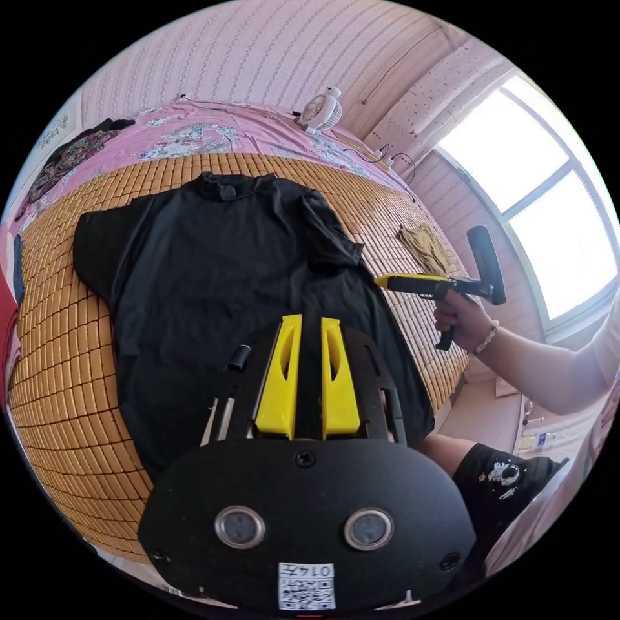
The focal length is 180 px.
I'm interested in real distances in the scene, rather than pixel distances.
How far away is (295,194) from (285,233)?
0.137 m

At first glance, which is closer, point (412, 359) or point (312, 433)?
point (312, 433)

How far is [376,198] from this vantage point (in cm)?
61.5

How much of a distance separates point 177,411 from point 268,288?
8.62 inches

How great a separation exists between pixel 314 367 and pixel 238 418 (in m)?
0.209

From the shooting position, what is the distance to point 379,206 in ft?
1.943

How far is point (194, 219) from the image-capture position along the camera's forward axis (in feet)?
0.859

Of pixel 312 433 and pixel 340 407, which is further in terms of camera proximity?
pixel 312 433

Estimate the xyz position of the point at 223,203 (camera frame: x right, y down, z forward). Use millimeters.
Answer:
(-177, -227, 301)

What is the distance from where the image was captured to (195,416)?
174 mm

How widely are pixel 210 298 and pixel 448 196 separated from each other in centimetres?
194.4

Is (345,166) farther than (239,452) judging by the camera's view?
Yes

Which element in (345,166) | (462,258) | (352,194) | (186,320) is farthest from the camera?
(462,258)

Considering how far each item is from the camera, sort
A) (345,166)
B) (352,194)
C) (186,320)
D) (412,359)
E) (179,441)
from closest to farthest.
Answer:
(179,441), (186,320), (412,359), (352,194), (345,166)

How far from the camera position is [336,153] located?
2.257 feet

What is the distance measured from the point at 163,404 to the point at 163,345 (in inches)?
2.92

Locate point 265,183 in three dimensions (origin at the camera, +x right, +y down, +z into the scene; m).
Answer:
(-0.106, -0.307, 0.348)

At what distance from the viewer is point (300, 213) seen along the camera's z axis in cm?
37.1

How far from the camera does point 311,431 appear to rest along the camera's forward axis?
0.743ft

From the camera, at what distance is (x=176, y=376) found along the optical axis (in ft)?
0.595

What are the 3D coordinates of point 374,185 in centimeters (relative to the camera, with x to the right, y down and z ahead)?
(29.2, -60.2, 68.1)

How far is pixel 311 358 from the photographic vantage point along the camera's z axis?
10.56 inches

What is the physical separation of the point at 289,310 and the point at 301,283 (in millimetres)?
59
